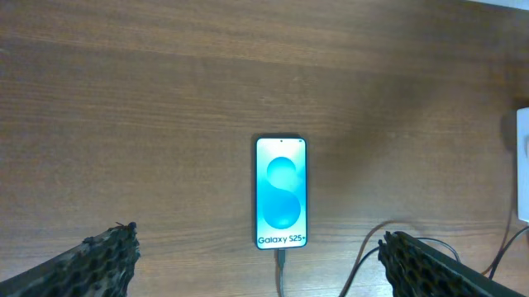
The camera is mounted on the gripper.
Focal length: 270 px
1. Set the gripper width for the phone: how wide is it? Tell me briefly.
Close to 75 mm.
2. How long is the phone in reality? Tell me briefly.
It comes to about 160 mm.
